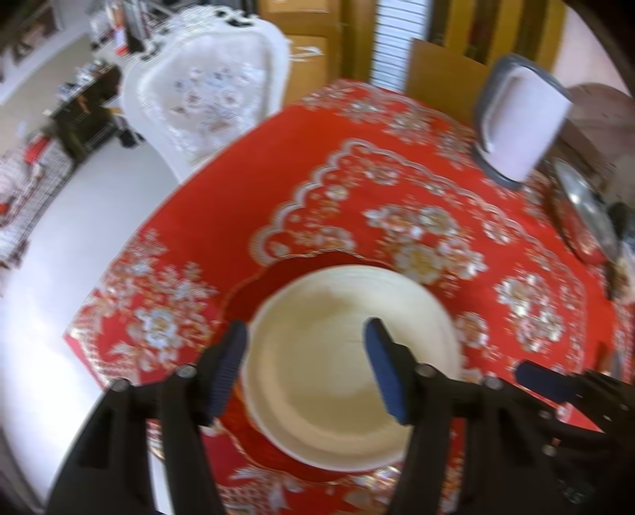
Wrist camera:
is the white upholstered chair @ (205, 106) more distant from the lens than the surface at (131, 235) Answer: no
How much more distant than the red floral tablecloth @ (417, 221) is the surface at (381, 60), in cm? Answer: approx. 44.2 centimetres
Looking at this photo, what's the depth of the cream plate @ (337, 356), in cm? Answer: approx. 16.8 centimetres
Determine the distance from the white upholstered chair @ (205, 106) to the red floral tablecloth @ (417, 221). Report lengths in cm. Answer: approx. 64.5 centimetres
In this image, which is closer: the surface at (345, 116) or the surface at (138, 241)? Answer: the surface at (138, 241)
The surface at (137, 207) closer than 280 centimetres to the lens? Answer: yes
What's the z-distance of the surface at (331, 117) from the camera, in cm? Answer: approx. 42.3 centimetres
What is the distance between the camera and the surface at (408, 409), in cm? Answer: approx. 5.9 centimetres
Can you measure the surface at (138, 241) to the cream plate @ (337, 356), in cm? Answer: approx. 31.2 centimetres
